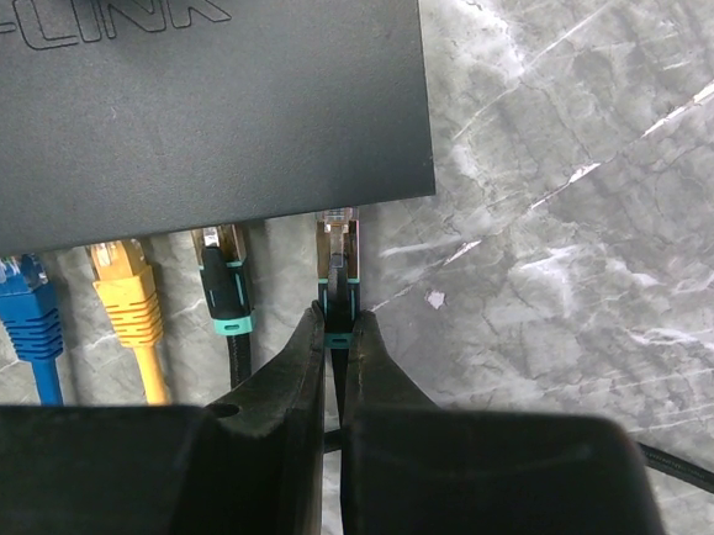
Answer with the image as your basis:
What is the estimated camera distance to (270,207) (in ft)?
0.378

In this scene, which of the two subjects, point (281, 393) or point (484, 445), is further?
point (281, 393)

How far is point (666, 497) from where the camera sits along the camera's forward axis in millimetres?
178

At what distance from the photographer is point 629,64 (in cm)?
13.0

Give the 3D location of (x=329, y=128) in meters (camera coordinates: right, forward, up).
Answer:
(-0.006, 0.110, 0.031)

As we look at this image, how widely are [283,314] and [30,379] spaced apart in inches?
3.39

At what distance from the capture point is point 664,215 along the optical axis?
0.471 feet

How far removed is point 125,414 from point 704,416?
195 mm

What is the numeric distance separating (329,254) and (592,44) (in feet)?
0.296

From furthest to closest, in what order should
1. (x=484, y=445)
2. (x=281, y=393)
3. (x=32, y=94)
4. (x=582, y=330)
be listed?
(x=582, y=330), (x=32, y=94), (x=281, y=393), (x=484, y=445)

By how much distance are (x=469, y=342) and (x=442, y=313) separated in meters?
0.014

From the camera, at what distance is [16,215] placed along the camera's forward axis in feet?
0.375

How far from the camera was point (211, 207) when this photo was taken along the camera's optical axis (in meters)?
0.115

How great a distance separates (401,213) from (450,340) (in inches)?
1.76

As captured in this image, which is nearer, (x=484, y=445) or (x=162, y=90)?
(x=484, y=445)

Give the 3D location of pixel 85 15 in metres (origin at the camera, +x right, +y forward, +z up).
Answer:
(-0.057, 0.101, 0.053)

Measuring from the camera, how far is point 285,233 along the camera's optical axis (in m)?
0.143

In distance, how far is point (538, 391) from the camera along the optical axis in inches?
6.39

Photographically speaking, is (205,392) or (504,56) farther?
(205,392)

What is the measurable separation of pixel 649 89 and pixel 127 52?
13.3 centimetres

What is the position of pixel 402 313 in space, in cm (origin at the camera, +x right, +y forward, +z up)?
(1.4, 15.2, -1.4)

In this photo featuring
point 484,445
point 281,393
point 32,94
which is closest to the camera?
point 484,445

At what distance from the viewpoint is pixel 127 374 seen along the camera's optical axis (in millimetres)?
157
